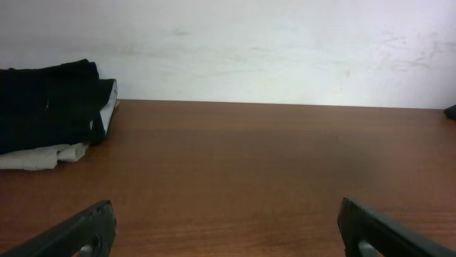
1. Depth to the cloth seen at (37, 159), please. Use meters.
approx. 0.341 meters
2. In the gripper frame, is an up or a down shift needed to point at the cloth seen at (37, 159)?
down
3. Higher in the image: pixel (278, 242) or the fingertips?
the fingertips
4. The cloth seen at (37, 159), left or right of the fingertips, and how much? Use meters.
left: 0.285 meters
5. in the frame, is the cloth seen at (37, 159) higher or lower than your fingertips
higher
